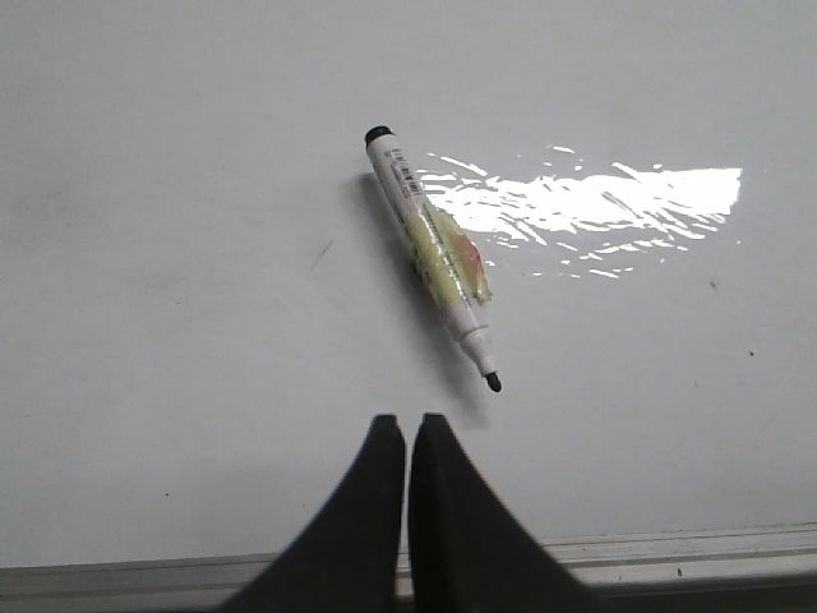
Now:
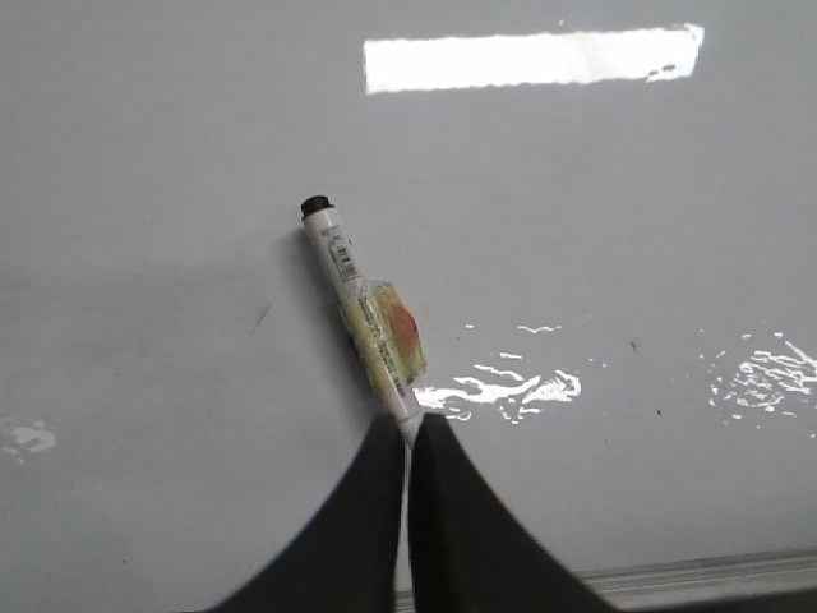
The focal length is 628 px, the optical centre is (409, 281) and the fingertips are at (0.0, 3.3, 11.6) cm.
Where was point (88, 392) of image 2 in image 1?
[150, 318]
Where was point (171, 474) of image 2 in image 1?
[226, 402]
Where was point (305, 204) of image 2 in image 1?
[368, 135]
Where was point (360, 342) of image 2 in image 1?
[423, 255]
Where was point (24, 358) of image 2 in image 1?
[91, 284]
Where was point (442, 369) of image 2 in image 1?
[508, 303]
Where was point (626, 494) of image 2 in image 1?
[725, 442]
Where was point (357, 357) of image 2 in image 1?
[419, 283]
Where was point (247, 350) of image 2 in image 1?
[308, 282]
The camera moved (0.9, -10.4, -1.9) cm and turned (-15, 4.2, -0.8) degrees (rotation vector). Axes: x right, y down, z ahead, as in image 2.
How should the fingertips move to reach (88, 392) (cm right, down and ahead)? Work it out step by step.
In image 1: (150, 318)
Lens distortion: small
Without the rotation = (150, 318) rotated by (15, -4.2, 0.8) degrees = (89, 146)
Disparity in y = 146 - 392 = -246 px
Pixels from centre = 146 - 281 = -135 px
Depth = (focal length × move down - pixels from centre × move ahead) / disparity = (628 × (-10.4) - (-135) × (-1.9)) / (-246) = (-6531.2 - 256.5) / (-246) = -6787.7 / (-246) = 27.6 cm
Right of the camera ≈ -13.9 cm
Down from the camera ≈ 4.8 cm
Offset = (right, down, depth) - fingertips = (-13.9, 4.8, 27.6) - (0.0, 3.3, 11.6) = (-13.9, 1.5, 16.0) cm
If I closed now, would that point be between the fingertips? no
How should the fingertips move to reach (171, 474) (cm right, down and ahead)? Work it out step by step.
In image 1: (226, 402)
Lens distortion: small
Without the rotation = (226, 402) rotated by (15, -4.2, 0.8) degrees = (177, 234)
Disparity in y = 234 - 474 = -240 px
Pixels from centre = 234 - 281 = -47 px
Depth = (focal length × move down - pixels from centre × move ahead) / disparity = (628 × (-10.4) - (-47) × (-1.9)) / (-240) = (-6531.2 - 89.3) / (-240) = -6620.5 / (-240) = 27.6 cm
Right of the camera ≈ -10.3 cm
Down from the camera ≈ 8.4 cm
Offset = (right, down, depth) - fingertips = (-10.3, 8.4, 27.6) - (0.0, 3.3, 11.6) = (-10.3, 5.1, 16.0) cm
If I closed now, would that point be between the fingertips? no
